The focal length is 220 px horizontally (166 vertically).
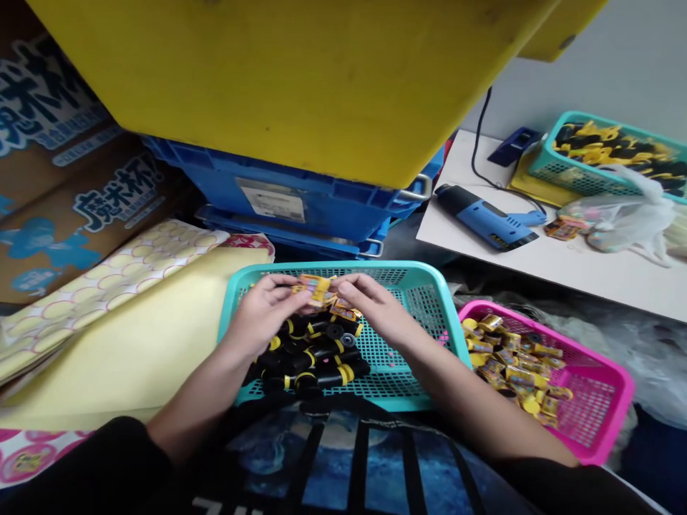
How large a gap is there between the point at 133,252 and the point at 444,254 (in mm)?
877

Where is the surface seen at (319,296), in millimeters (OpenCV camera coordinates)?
(-29, 59, 257)

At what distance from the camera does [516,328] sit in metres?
0.620

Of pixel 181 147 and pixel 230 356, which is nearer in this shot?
pixel 230 356

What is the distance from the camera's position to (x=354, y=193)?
0.975 feet

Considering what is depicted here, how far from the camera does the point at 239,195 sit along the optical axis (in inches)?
15.28

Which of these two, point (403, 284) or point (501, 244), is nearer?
point (403, 284)

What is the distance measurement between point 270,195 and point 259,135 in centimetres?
15.7

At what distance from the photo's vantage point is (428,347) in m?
0.238

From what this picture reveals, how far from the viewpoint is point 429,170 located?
1.064ft

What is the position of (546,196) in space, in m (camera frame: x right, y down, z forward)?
(0.530, -0.214, 0.669)

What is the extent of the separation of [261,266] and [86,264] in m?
0.364

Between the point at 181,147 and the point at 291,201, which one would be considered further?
the point at 291,201

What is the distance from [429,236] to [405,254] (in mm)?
296

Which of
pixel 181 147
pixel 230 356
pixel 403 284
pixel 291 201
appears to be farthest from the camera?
pixel 403 284

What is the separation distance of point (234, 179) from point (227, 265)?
22.8 cm

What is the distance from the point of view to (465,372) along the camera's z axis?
0.240 m

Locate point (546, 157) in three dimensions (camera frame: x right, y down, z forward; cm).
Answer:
(48.3, -31.9, 61.4)

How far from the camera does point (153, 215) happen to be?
48.2 cm

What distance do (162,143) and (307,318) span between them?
391mm

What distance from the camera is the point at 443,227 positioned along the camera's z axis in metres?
0.560

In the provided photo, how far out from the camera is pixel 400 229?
830 mm

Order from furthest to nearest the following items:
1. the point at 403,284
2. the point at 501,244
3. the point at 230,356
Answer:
the point at 501,244 → the point at 403,284 → the point at 230,356
